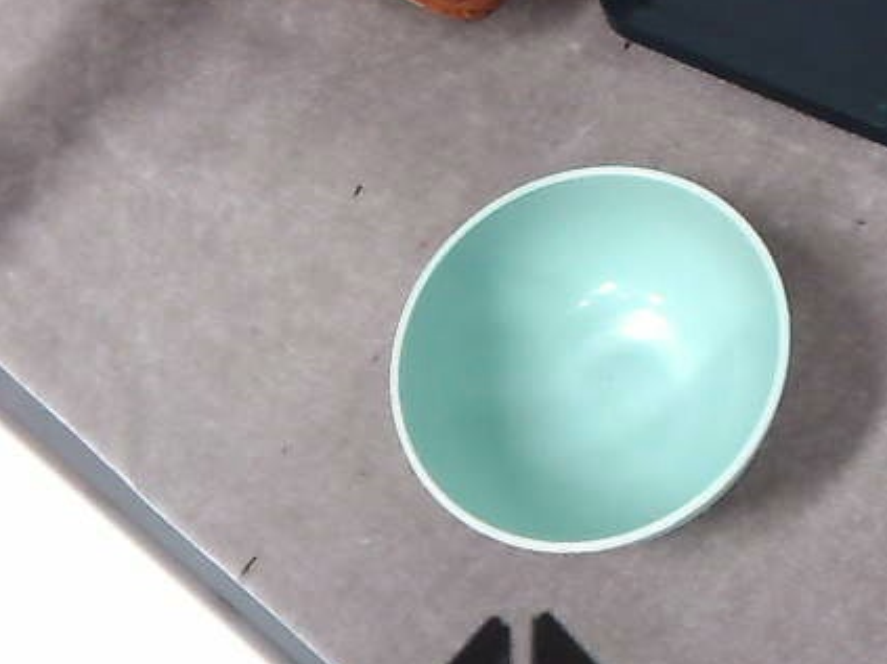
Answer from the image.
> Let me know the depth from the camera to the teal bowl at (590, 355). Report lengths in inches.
It's about 13.0 in away.
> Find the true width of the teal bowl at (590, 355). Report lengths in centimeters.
Just about 12.2 cm.
